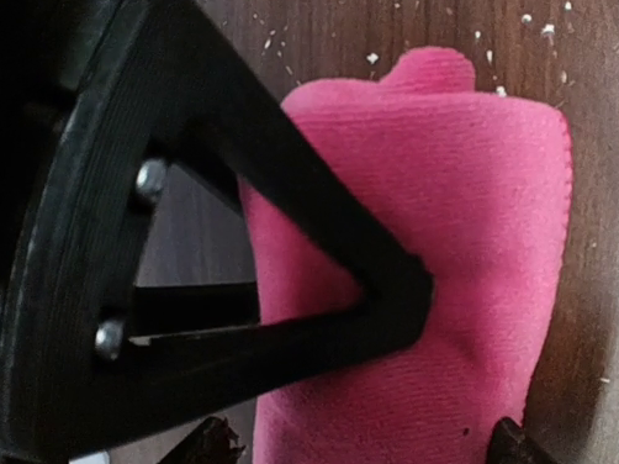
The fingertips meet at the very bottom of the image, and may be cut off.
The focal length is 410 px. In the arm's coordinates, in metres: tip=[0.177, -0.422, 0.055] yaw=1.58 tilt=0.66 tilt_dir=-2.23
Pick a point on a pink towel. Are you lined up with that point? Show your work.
Pink towel: pixel (463, 169)
Going straight down, the gripper lands at: (356, 443)
Offset right in the picture ≈ 0.024 m
Offset up in the picture ≈ 0.065 m
Picture right, in the arm's axes = (cos(yaw), sin(yaw)) = (cos(1.58), sin(1.58)) = (-0.009, 1.000)
Picture up, in the arm's axes = (-sin(yaw), cos(yaw)) = (-1.000, -0.009)
Move = offset right * picture right + offset up * picture up = 0.024 * (-0.009, 1.000) + 0.065 * (-1.000, -0.009) = (-0.065, 0.023) m
Goal = tip + move = (0.177, -0.422) + (-0.065, 0.023) = (0.112, -0.399) m
Length of the move = sqrt((-0.065)^2 + 0.023^2) = 0.069 m
Lined up (within 0.02 m)? 0.069 >= 0.02, so no
